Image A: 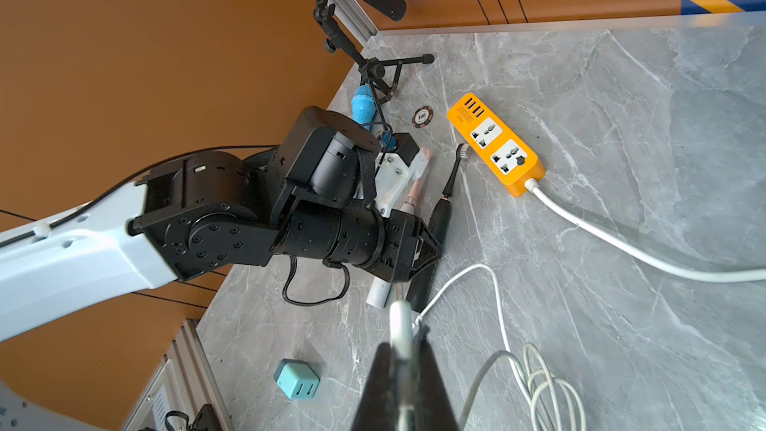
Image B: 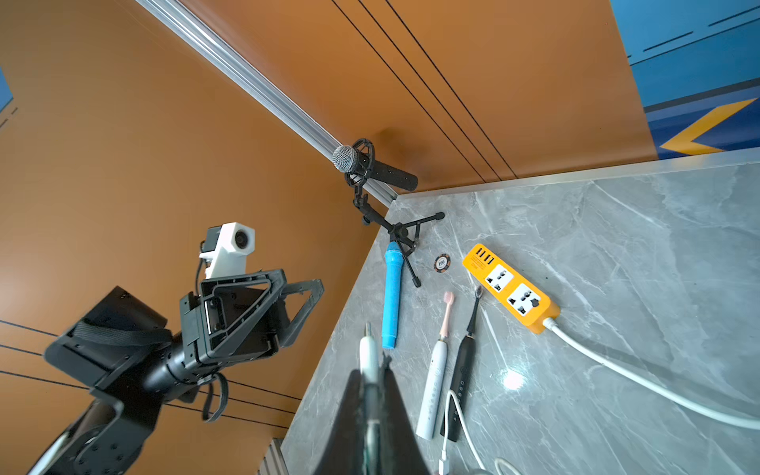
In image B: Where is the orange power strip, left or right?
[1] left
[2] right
[2]
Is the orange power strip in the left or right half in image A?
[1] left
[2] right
[2]
